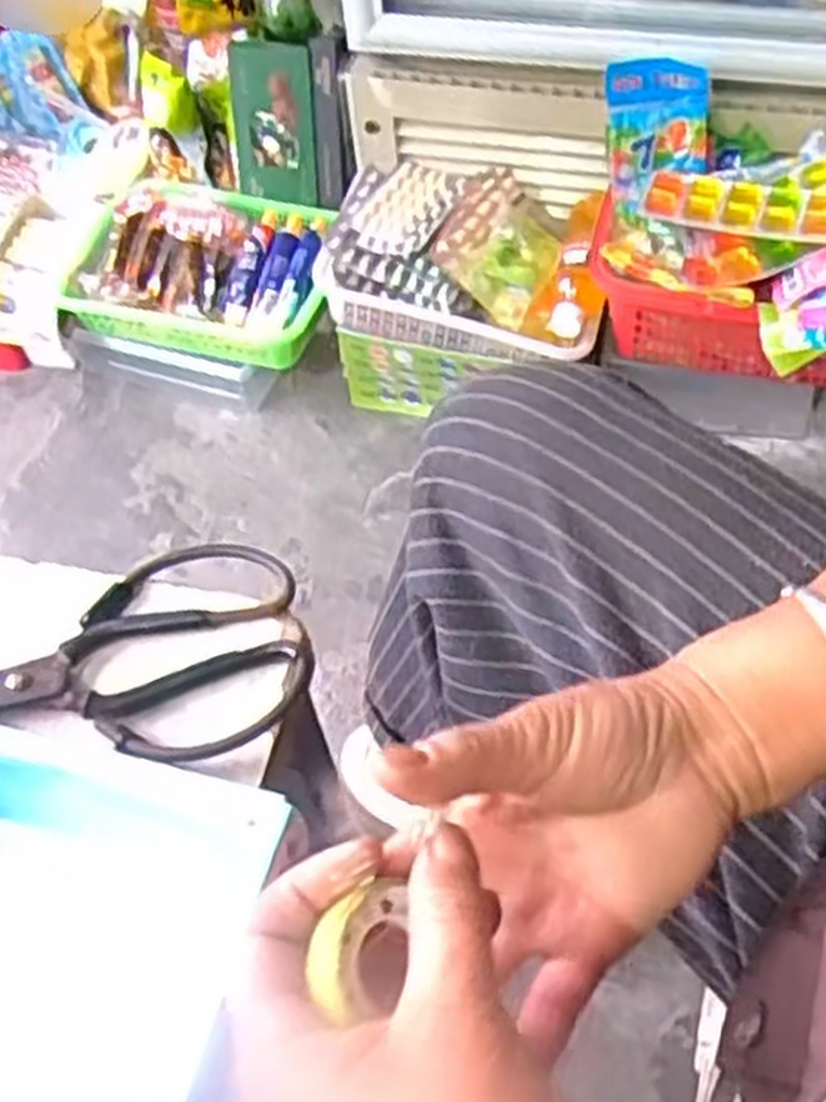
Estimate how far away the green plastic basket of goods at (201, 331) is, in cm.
110.9
